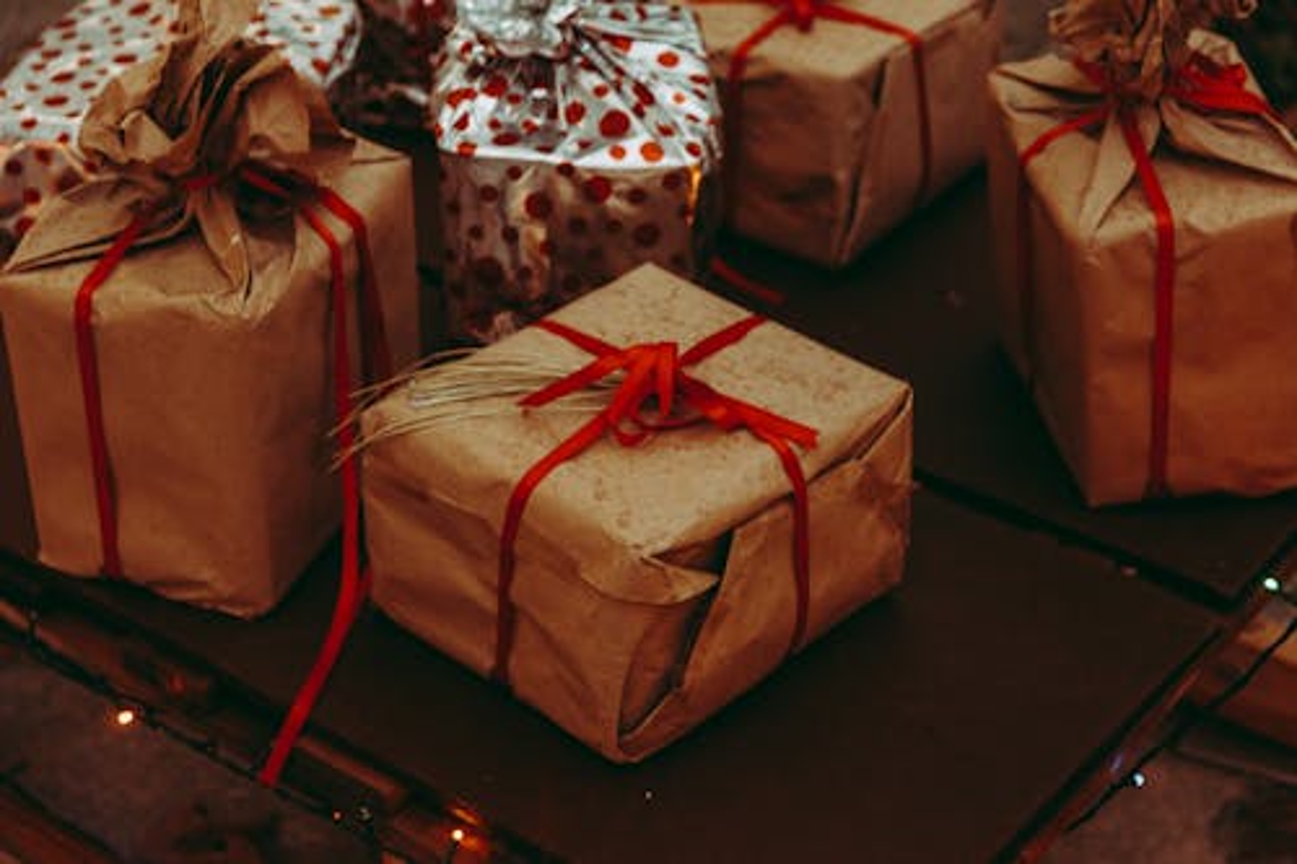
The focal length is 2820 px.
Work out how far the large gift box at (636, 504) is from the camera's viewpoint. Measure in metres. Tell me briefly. In camera coordinates, the large gift box at (636, 504) has a depth of 0.980 metres.
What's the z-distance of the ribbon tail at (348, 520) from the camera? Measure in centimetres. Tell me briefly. The ribbon tail at (348, 520) is at a depth of 108.6 centimetres.
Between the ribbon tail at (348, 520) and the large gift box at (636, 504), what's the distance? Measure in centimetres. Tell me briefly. Straight-line distance, the ribbon tail at (348, 520) to the large gift box at (636, 504): 15.4 centimetres.
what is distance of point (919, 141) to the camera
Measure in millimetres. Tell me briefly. Point (919, 141) sits 1290 millimetres from the camera.
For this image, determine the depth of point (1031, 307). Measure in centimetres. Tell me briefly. From where the picture was taken, point (1031, 307) is about 117.3 centimetres away.
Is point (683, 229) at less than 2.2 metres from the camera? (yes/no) Yes
